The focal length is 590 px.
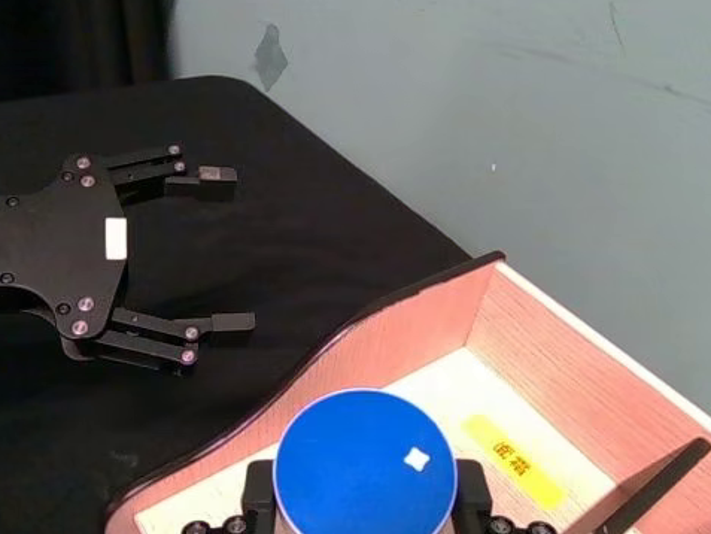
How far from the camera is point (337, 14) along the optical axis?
564 mm

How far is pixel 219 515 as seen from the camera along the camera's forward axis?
0.686ft

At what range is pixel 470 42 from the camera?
1.480 feet

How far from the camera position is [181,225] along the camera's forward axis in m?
0.48

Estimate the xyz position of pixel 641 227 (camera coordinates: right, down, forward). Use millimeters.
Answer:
(186, -26, 389)

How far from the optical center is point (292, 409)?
0.23 meters

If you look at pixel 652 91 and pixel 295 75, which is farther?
pixel 295 75

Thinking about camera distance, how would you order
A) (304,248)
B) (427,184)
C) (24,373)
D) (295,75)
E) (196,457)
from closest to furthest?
(196,457), (24,373), (304,248), (427,184), (295,75)

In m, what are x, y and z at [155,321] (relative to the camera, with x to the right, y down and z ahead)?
(-0.080, 0.022, 0.232)

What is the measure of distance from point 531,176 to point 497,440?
0.817 feet

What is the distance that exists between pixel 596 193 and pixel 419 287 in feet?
0.73

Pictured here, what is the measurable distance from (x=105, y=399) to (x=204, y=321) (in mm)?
143

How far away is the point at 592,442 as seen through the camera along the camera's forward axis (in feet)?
0.81

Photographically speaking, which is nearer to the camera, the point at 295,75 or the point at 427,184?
the point at 427,184

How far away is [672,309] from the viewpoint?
38.8cm

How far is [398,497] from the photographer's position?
14.3 centimetres

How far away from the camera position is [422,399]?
0.27m

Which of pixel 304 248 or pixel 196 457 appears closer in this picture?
pixel 196 457

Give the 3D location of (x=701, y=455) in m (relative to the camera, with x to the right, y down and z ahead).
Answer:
(0.119, 0.065, 0.201)

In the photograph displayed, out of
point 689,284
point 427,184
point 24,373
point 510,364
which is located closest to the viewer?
point 510,364

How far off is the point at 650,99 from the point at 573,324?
0.632ft

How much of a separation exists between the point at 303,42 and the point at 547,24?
0.30 m

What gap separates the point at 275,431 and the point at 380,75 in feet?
1.30
